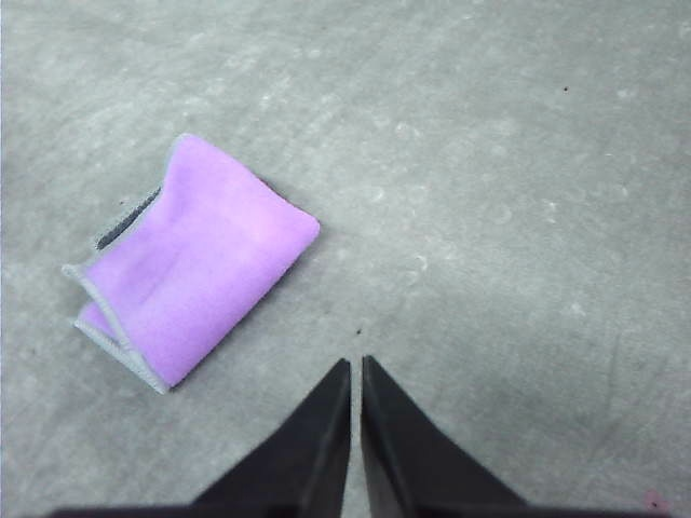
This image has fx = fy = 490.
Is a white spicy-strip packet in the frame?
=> no
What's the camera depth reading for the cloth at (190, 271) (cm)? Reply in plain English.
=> 31.1 cm, roughly.
